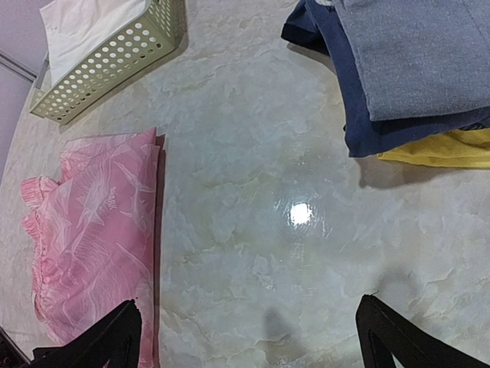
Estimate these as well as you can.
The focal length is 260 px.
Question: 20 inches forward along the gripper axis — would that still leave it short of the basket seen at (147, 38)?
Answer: No.

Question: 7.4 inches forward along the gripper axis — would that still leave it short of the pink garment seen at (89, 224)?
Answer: No.

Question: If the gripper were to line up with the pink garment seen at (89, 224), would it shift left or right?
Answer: Left.

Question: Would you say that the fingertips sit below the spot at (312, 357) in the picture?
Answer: No.

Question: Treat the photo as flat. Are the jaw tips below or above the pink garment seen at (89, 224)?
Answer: Below.

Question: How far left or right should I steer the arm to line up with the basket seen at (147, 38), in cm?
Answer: Left by 13.1 centimetres.

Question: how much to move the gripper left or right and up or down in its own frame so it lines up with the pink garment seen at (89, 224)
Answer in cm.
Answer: Left by 16.9 centimetres, then down by 5.5 centimetres.

